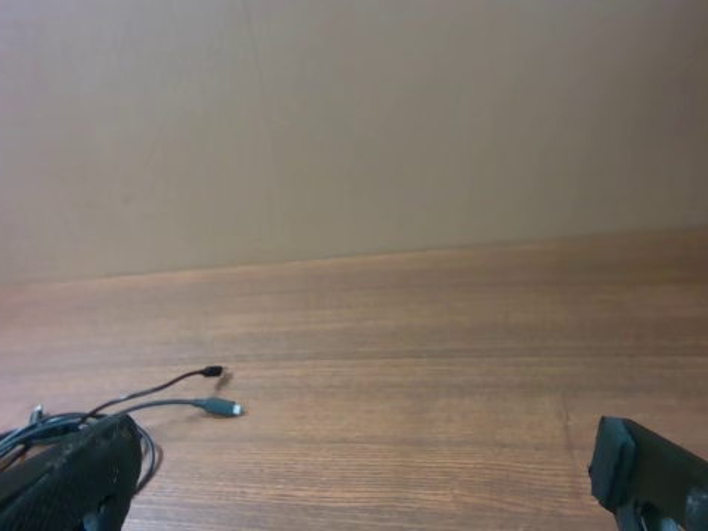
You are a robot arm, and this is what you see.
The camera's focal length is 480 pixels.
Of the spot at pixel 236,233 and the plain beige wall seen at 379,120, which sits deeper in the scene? Farther: the spot at pixel 236,233
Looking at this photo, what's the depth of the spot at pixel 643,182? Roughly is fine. 0.54 m or so.
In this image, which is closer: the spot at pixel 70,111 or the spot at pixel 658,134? The spot at pixel 658,134, by the look of it.
